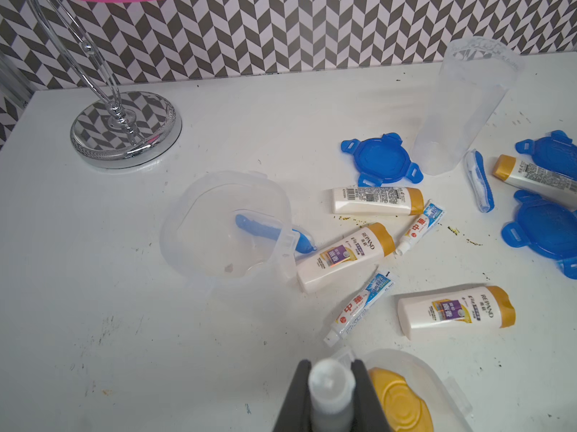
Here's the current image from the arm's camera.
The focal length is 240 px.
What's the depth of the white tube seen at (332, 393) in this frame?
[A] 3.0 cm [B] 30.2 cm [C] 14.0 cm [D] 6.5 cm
D
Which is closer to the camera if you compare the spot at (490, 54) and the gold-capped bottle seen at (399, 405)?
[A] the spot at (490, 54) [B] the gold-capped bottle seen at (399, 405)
B
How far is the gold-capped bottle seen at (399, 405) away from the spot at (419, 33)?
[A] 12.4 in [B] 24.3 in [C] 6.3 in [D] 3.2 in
B
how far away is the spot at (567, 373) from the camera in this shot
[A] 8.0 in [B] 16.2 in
A
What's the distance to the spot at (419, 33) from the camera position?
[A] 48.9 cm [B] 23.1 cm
A
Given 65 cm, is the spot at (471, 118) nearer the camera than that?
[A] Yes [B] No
A
